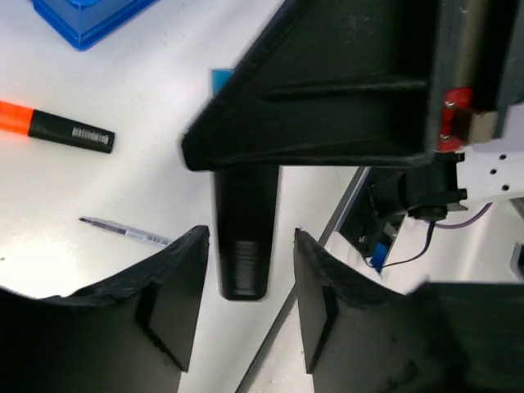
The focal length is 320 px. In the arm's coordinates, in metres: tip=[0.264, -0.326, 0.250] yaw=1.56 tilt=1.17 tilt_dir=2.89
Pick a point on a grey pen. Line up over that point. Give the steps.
Grey pen: at (139, 235)
Spot straight below the gripper: (248, 235)
Offset right in the picture ≈ -0.013 m
Offset up in the picture ≈ 0.021 m
Picture right, in the arm's axes = (cos(yaw), sin(yaw)) = (cos(1.56), sin(1.56)) = (0.011, 1.000)
Picture up, in the arm's axes = (-sin(yaw), cos(yaw)) = (-1.000, 0.011)
Move = offset right · picture right + offset up · picture up = -0.013 · (0.011, 1.000) + 0.021 · (-1.000, 0.011) = (-0.021, -0.013) m
New position = tip + move = (0.264, -0.326) + (-0.021, -0.013) = (0.243, -0.339) m
Distance to move = √((-0.021)² + (-0.013)²) = 0.025 m
Already lined up (within 0.02 m)? 0.025 ≥ 0.02, so no
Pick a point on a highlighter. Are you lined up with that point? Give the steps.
Highlighter: at (33, 123)
Spot straight below the gripper: (248, 235)
Offset right in the picture ≈ -0.119 m
Offset up in the picture ≈ 0.117 m
Picture right, in the arm's axes = (cos(yaw), sin(yaw)) = (cos(1.56), sin(1.56)) = (0.011, 1.000)
Picture up, in the arm's axes = (-sin(yaw), cos(yaw)) = (-1.000, 0.011)
Move = offset right · picture right + offset up · picture up = -0.119 · (0.011, 1.000) + 0.117 · (-1.000, 0.011) = (-0.118, -0.118) m
New position = tip + move = (0.264, -0.326) + (-0.118, -0.118) = (0.146, -0.444) m
Distance to move = √((-0.118)² + (-0.118)²) = 0.167 m
Lined up (within 0.02 m)? 0.167 ≥ 0.02, so no
